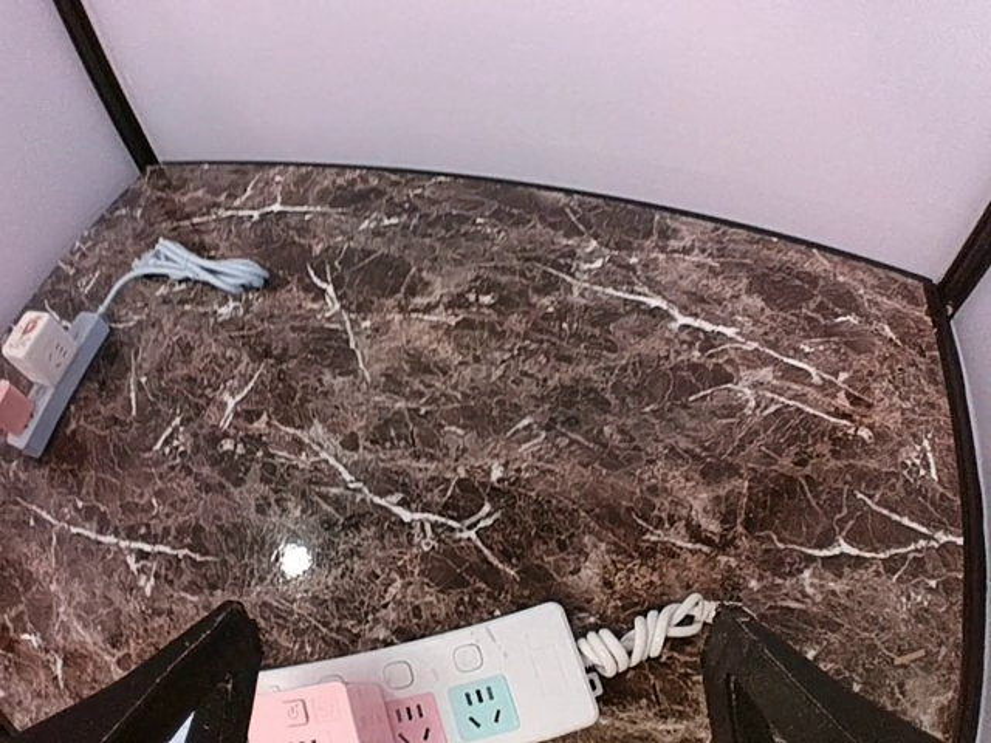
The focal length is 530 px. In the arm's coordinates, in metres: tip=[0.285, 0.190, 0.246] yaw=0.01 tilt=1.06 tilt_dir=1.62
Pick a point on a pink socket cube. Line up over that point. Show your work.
Pink socket cube: at (325, 712)
Going straight down, the gripper lands at: (512, 679)
Gap right in the image ~ -0.087 m
Gap up in the image ~ -0.022 m
Image right, in the arm's axes = (cos(yaw), sin(yaw)) = (cos(0.01), sin(0.01)) = (1.000, 0.010)
Image up, in the arm's axes = (-sin(yaw), cos(yaw)) = (-0.010, 1.000)
Move = gap right * image right + gap up * image up = -0.087 * (1.000, 0.010) + (-0.022) * (-0.010, 1.000) = (-0.087, -0.023) m
Target = tip + move = (0.285, 0.190) + (-0.087, -0.023) = (0.198, 0.167) m
Distance to move = sqrt((-0.087)**2 + (-0.023)**2) = 0.090 m
Already lined up (within 0.02 m)? 0.090 >= 0.02, so no
